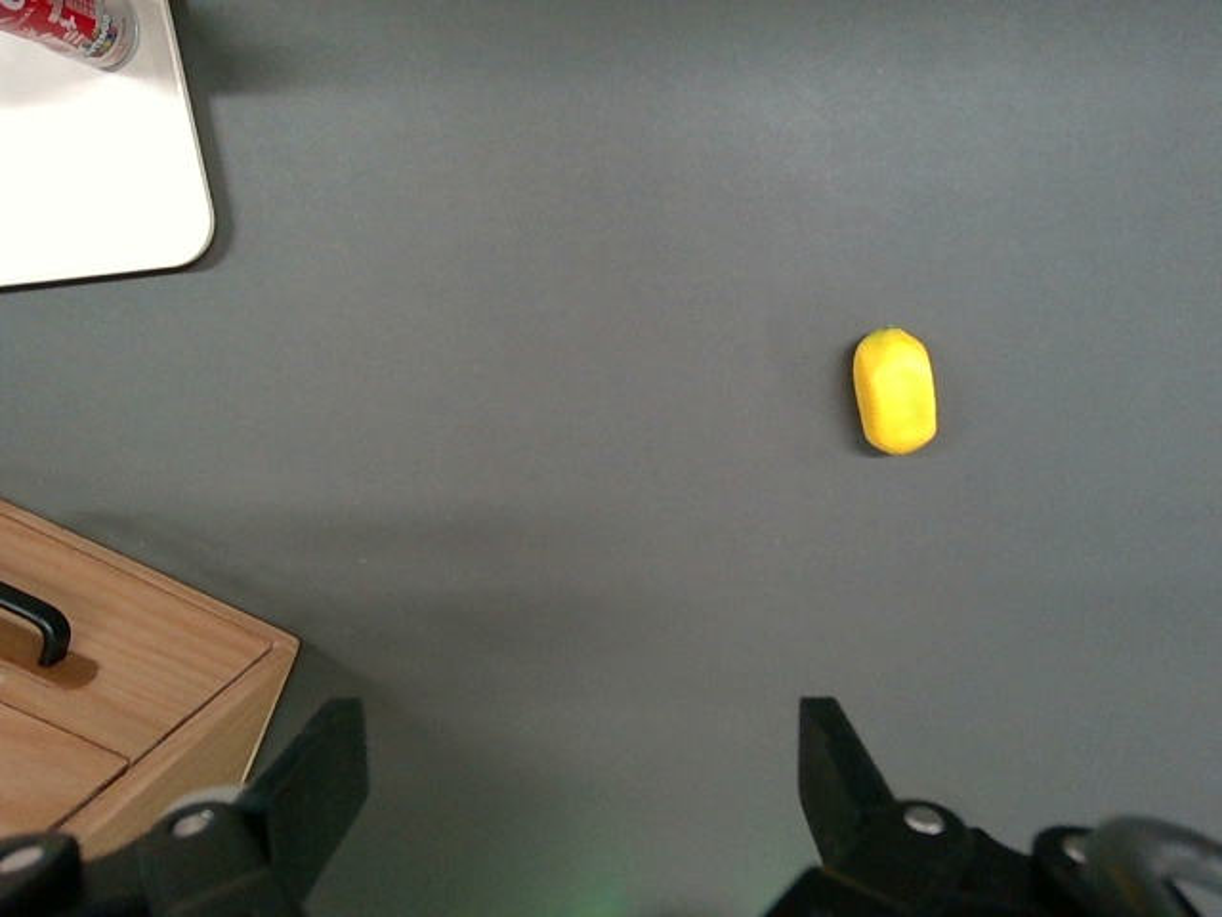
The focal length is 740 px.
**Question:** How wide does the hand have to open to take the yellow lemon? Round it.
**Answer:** roughly 0.05 meters

